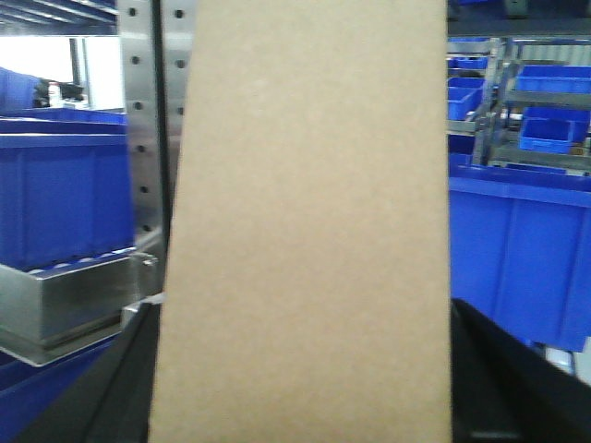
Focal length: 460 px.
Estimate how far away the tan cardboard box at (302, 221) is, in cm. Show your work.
Physical span ≈ 4.7 cm
Edge pixels: (173, 221), (448, 221)
Span in the image = 448 - 173 = 275 px
Depth = focal length * physical span / span in the image = 460 * 4.7 / 275 = 7.9 cm
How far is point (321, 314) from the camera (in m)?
0.077
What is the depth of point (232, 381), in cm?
7.5
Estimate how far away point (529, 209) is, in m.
0.484
